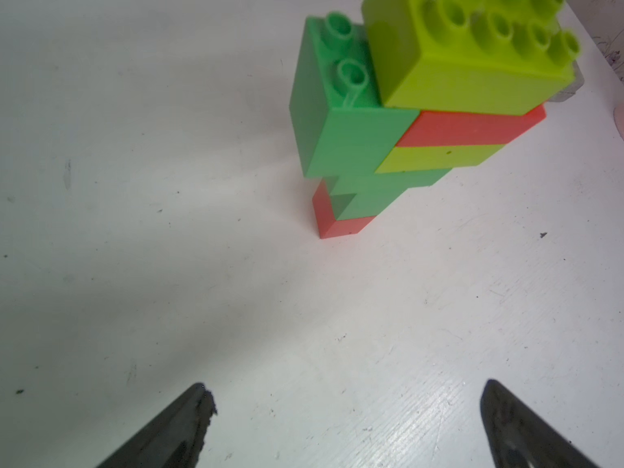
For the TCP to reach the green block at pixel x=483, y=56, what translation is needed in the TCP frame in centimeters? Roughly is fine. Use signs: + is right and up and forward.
[+4, +10, +2]
